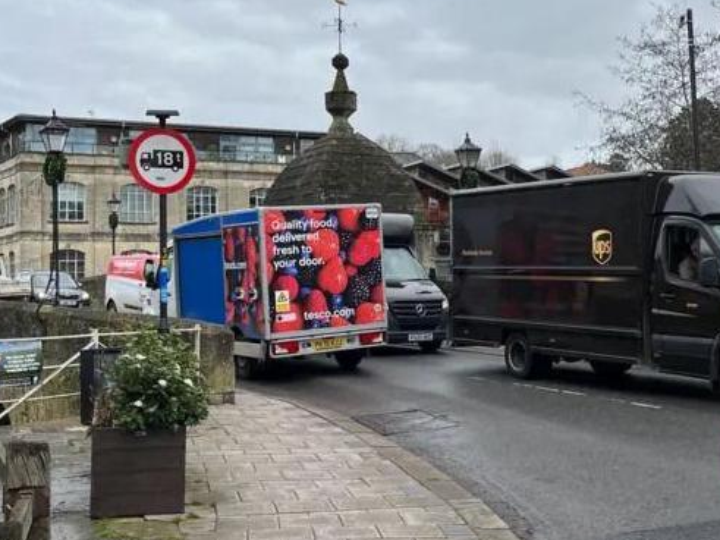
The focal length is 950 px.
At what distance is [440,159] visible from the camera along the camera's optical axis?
6892cm

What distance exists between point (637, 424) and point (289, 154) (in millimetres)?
62495

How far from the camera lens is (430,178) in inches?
2070

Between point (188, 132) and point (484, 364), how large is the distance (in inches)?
2157

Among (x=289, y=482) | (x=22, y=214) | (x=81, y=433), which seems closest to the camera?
(x=289, y=482)

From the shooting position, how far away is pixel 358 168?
2491cm

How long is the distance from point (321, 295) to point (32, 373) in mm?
5124

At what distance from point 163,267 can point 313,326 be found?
679cm

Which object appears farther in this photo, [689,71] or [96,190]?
[96,190]

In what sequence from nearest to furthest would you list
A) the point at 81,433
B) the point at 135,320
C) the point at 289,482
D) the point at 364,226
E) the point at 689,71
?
the point at 289,482
the point at 81,433
the point at 135,320
the point at 364,226
the point at 689,71

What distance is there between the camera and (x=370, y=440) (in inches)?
398

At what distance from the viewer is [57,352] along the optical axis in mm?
14836

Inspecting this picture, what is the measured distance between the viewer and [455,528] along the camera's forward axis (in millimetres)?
6476

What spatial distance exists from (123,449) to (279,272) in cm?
856

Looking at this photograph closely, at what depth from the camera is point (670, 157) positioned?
26.3 meters

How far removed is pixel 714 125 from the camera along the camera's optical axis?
25763 millimetres

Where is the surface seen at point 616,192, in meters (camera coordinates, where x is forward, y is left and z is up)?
(13.06, -3.54, 1.06)

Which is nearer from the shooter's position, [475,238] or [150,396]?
[150,396]

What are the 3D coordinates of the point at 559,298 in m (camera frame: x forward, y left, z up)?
(14.19, -2.99, -0.43)

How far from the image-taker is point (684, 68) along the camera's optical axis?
88.7 ft

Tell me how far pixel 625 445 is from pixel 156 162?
5.47 metres

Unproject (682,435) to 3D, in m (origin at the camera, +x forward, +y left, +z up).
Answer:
(9.91, -3.38, -1.73)

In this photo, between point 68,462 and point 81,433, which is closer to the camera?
point 68,462
